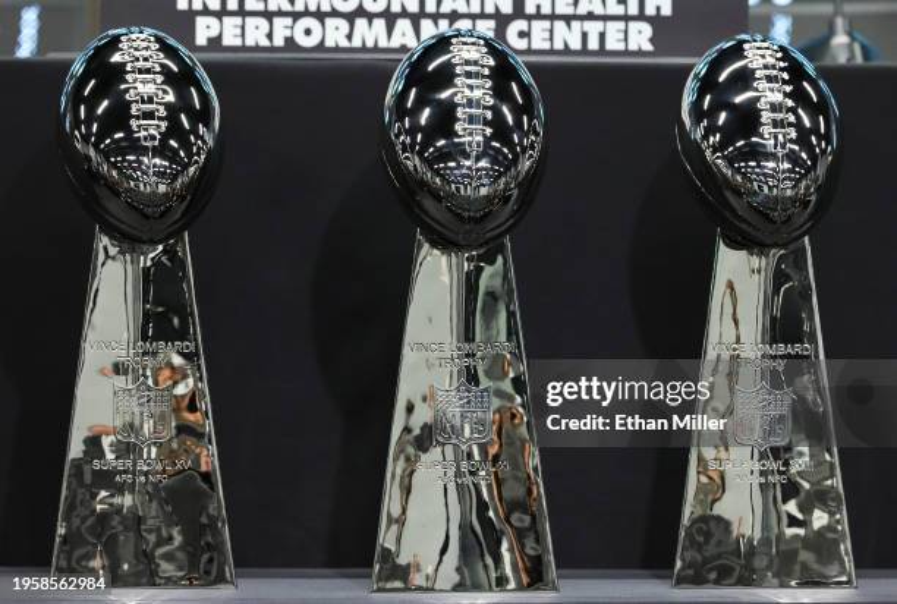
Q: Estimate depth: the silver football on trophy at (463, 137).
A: 2.17 meters
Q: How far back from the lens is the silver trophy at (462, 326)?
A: 2.25 meters
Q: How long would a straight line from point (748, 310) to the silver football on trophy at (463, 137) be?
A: 0.35 meters
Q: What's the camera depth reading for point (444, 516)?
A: 2.21 meters
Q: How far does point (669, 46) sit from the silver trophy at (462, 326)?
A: 0.46 meters
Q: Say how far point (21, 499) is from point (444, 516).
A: 0.50 meters
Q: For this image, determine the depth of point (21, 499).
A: 2.41 meters
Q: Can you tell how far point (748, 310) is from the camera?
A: 2.27 meters
